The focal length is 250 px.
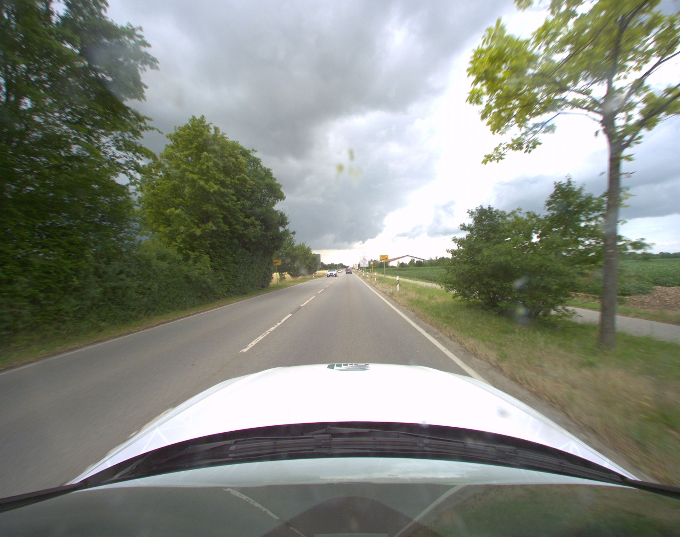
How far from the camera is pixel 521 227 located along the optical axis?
6.07 metres

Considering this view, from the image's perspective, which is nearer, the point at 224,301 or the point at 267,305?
the point at 267,305

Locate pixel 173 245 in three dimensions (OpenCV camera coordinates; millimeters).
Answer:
(-7969, -994, 11845)

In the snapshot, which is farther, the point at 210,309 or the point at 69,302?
the point at 210,309

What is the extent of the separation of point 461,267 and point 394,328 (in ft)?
8.75

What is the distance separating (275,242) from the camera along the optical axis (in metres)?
20.5

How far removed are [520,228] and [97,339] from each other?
34.2ft

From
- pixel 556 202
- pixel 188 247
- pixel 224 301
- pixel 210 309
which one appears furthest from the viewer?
pixel 224 301

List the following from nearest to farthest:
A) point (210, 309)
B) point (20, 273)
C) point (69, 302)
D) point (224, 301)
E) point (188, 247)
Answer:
point (20, 273)
point (69, 302)
point (210, 309)
point (188, 247)
point (224, 301)

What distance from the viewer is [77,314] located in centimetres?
721

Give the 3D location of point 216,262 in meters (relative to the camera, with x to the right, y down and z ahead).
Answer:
(-7.17, -0.28, 14.16)

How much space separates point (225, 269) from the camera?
15126 mm

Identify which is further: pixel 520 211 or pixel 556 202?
pixel 520 211

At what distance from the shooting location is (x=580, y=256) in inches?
201

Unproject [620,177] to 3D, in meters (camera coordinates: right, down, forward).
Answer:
(4.21, -1.35, 3.89)

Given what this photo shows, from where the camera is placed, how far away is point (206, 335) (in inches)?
243

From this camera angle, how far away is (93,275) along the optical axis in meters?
7.50

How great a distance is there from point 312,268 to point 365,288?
35.7 m

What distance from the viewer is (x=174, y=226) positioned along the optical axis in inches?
476

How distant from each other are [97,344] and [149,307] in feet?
14.3

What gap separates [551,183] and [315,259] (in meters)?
50.6

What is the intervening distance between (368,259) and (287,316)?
2114 inches

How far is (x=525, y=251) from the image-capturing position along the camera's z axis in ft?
19.1
